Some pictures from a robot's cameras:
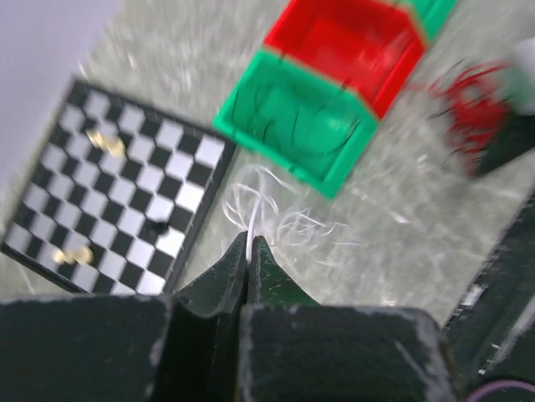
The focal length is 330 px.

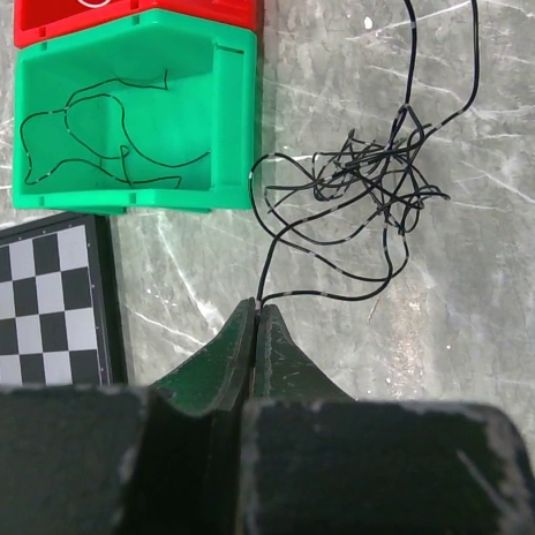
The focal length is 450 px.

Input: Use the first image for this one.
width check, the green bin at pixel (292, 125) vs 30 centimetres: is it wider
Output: No.
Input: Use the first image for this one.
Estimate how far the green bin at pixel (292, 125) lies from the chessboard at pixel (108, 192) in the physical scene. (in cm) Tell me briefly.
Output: Approximately 30.0 centimetres.
